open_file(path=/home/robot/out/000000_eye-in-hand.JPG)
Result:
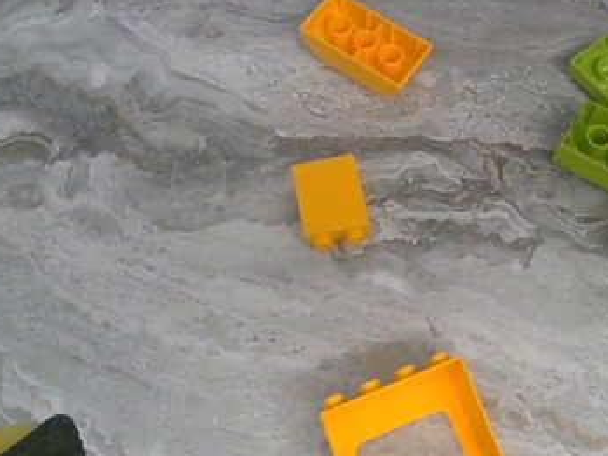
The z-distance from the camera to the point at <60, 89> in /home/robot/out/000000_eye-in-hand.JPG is 387 millimetres.
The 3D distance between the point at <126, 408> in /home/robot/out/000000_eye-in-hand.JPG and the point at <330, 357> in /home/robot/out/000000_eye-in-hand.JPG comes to 94 millimetres.
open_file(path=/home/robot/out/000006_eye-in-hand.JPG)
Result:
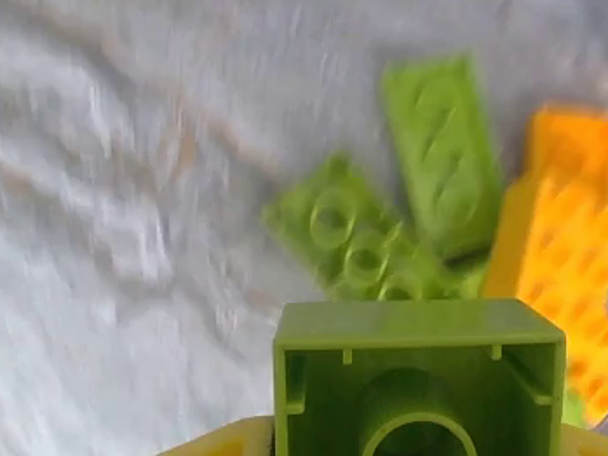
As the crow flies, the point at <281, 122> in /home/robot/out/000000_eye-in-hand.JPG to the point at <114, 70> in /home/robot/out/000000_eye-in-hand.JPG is 98 millimetres.
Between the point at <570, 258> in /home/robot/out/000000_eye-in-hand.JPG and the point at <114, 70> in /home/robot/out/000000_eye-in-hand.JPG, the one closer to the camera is the point at <570, 258> in /home/robot/out/000000_eye-in-hand.JPG.
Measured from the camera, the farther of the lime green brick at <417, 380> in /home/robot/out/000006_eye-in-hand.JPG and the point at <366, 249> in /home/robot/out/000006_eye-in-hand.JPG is the point at <366, 249> in /home/robot/out/000006_eye-in-hand.JPG.
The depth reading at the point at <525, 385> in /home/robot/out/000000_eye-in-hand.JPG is 306 millimetres.
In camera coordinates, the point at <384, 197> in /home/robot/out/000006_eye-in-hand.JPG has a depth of 231 millimetres.
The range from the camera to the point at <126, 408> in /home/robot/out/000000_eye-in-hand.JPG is 323 millimetres.
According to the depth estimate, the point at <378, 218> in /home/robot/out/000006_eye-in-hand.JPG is 211 millimetres from the camera.
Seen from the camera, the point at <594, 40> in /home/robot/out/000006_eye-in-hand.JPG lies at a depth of 242 millimetres.
